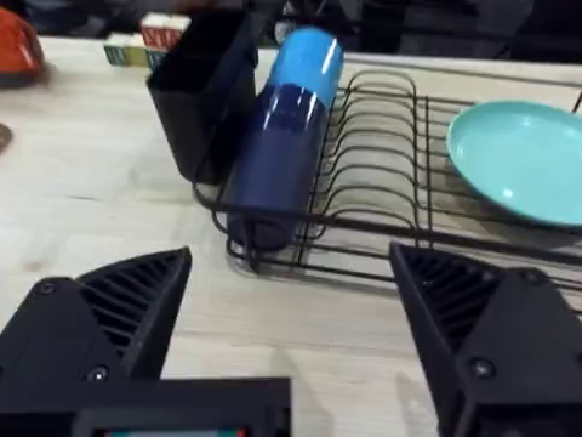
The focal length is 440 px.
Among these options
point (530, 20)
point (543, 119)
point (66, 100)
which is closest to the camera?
point (543, 119)

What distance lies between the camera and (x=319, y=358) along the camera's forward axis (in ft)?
1.100

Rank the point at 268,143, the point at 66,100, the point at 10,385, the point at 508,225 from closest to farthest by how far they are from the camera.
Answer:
the point at 10,385 → the point at 268,143 → the point at 508,225 → the point at 66,100

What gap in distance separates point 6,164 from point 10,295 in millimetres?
175

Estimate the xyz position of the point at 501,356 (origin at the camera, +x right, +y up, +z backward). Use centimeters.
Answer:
(5.5, -3.6, -11.6)

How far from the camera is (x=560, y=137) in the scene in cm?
46.7

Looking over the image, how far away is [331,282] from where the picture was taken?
0.379 metres

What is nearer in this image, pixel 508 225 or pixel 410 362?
pixel 410 362

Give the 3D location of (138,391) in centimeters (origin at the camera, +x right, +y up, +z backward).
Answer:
(-3.6, -4.0, -10.4)

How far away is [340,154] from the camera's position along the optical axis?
48.2 cm

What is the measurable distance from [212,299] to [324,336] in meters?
0.096

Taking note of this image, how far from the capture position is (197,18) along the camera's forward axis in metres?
0.422

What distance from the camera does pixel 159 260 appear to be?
16.6cm

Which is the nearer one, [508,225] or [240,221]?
[240,221]

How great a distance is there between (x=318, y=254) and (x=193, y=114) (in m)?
0.160

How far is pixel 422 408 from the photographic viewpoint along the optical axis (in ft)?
1.029

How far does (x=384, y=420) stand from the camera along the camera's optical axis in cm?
30.8

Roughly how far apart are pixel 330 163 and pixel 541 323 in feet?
1.179

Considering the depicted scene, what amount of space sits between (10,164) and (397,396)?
1.463 ft

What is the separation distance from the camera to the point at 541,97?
555mm

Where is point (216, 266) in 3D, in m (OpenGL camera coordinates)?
(-0.065, -0.042, -0.388)

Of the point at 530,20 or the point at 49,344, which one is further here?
the point at 530,20

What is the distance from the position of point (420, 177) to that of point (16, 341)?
40.6 cm
